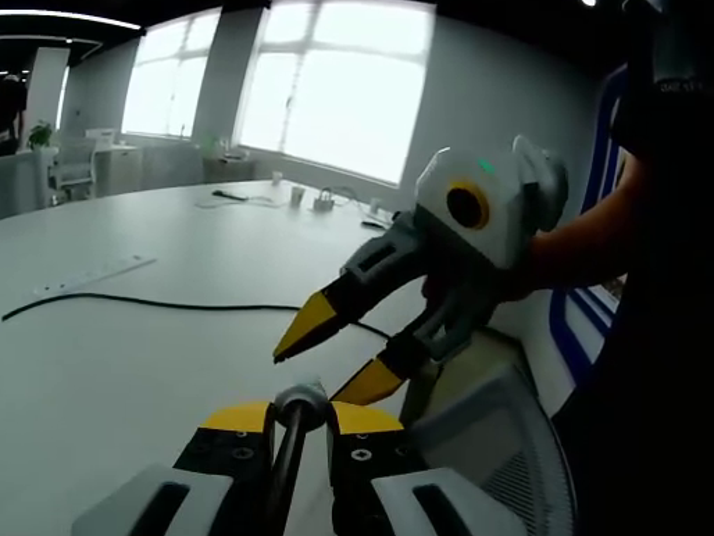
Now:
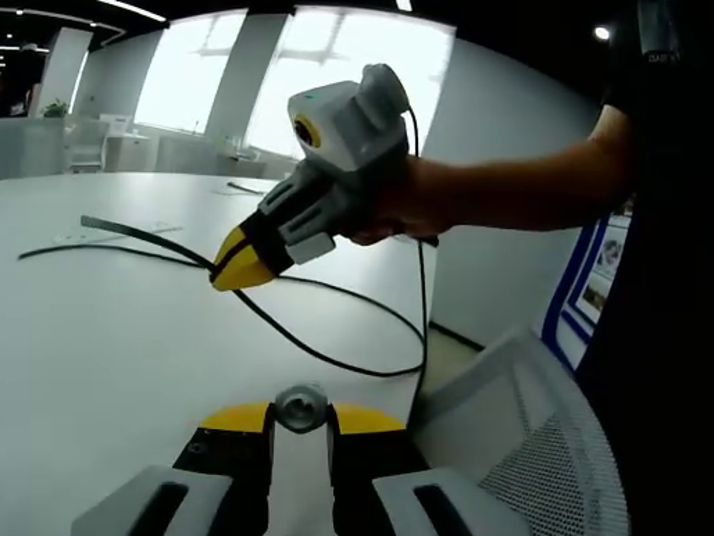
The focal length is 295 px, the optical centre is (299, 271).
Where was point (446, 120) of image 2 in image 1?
[432, 104]
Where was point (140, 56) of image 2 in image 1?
[120, 66]
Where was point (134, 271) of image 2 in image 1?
[112, 320]
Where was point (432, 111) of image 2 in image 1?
[419, 93]
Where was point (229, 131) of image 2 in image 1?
[216, 132]
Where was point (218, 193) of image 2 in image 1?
[203, 207]
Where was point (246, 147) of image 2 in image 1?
[235, 147]
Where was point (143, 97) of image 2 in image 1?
[128, 107]
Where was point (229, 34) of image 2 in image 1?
[206, 34]
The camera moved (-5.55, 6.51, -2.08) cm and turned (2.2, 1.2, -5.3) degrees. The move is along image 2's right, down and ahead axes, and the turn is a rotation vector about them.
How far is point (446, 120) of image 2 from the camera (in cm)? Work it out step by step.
Same point in image 1: (432, 104)
Lens distortion: too large to triangulate
Depth ≈ 206.3 cm
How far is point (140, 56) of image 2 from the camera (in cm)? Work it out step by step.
Same point in image 1: (120, 66)
Lens distortion: too large to triangulate
Depth ≈ 363.6 cm
